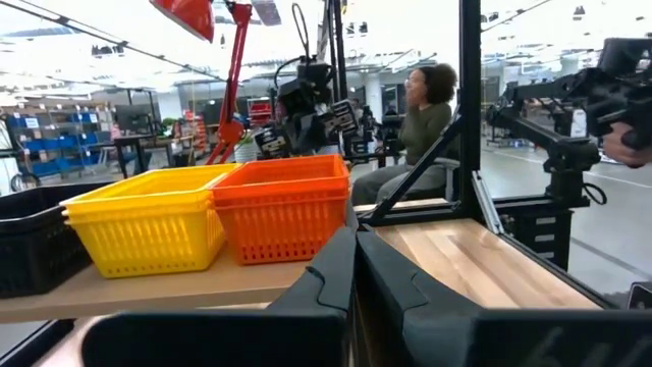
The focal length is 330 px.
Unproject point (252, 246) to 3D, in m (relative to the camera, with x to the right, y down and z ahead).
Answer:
(-0.066, 0.052, 0.286)

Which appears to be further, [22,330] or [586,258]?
[586,258]

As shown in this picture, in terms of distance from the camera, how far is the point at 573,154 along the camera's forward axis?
0.757m

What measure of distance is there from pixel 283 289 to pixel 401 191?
0.564 m

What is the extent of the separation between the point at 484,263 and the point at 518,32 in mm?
5090

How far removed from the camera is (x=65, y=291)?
0.896 ft

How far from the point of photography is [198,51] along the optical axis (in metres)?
4.576

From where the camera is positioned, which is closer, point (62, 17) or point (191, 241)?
point (191, 241)

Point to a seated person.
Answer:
(423, 113)

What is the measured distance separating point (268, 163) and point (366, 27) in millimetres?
4453

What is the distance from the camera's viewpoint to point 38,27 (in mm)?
3923

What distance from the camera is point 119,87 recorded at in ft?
14.829

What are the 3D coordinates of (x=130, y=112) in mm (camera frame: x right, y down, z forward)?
(-2816, -1053, 4676)

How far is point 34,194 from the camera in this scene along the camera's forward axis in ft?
1.237

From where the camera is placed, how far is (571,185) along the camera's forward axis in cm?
78.7

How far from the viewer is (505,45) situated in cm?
454.9

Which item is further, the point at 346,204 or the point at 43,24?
the point at 43,24

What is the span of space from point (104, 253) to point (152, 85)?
5.181m
